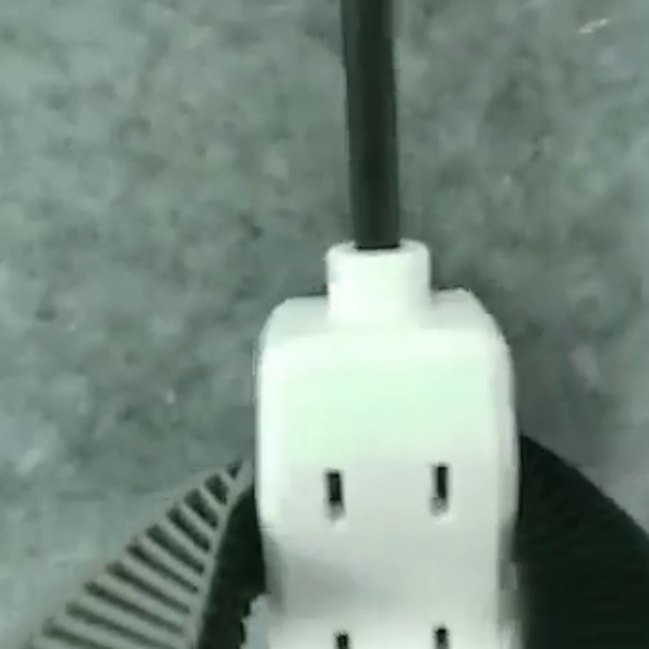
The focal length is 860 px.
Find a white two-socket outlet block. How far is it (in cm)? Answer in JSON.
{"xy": [387, 433], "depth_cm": 10.1}
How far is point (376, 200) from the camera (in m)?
0.104
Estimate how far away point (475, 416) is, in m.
0.101
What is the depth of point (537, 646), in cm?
7.9
